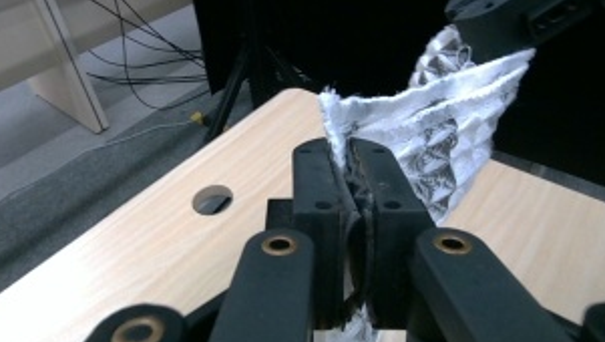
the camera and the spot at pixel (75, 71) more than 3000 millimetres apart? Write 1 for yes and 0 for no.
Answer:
0
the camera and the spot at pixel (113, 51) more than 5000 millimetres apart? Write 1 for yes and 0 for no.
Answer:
0
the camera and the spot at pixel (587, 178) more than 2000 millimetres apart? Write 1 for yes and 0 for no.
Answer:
0
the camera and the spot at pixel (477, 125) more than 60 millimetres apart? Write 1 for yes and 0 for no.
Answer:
1
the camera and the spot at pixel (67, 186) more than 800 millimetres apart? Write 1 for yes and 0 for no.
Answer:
1
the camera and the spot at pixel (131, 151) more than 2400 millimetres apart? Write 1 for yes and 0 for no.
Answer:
0
